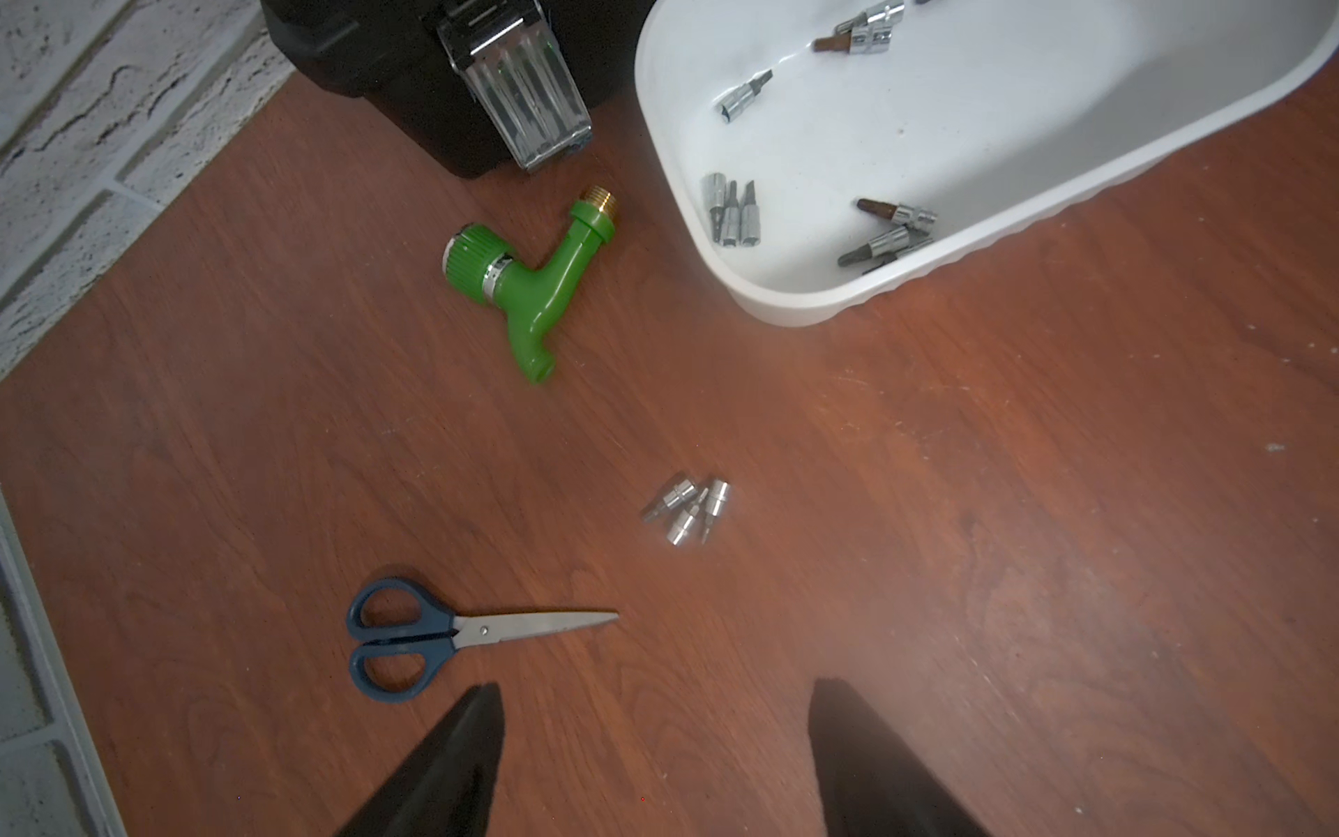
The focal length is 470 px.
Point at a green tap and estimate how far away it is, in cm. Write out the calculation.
Position in the image: (481, 266)
Edge pixels: (455, 235), (575, 289)
Span in the image = √((575 − 455)² + (289 − 235)²) = 132 px
Actual span ≈ 7.1 cm
Depth = focal length × actual span ÷ span in the image = 470 × 7.1 ÷ 132 = 25.3 cm
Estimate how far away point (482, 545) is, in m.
0.286
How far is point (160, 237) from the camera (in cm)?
37.5
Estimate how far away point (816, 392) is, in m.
0.252
